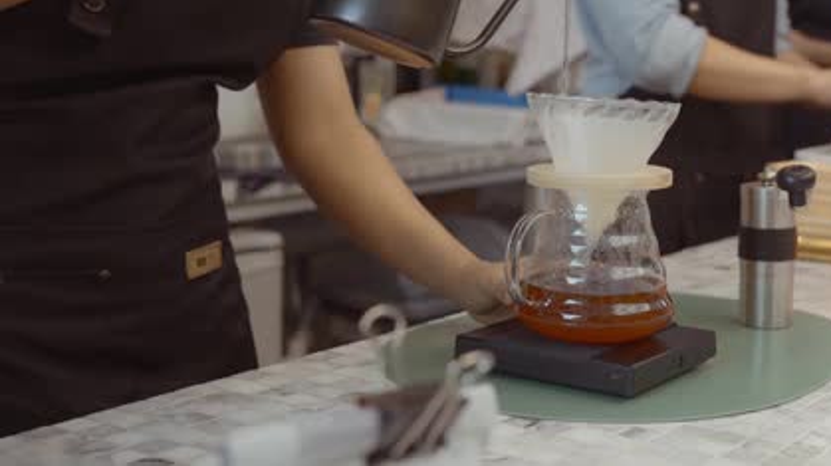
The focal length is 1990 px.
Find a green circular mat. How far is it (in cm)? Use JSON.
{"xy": [683, 397], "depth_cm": 140.9}
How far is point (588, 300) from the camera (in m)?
1.429
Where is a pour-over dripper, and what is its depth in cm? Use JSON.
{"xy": [599, 143], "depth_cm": 142.3}
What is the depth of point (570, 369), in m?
1.413
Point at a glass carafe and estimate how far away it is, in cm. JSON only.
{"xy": [590, 258], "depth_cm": 145.9}
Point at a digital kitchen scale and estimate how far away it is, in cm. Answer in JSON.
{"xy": [592, 357], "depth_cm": 141.1}
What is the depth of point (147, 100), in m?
1.593
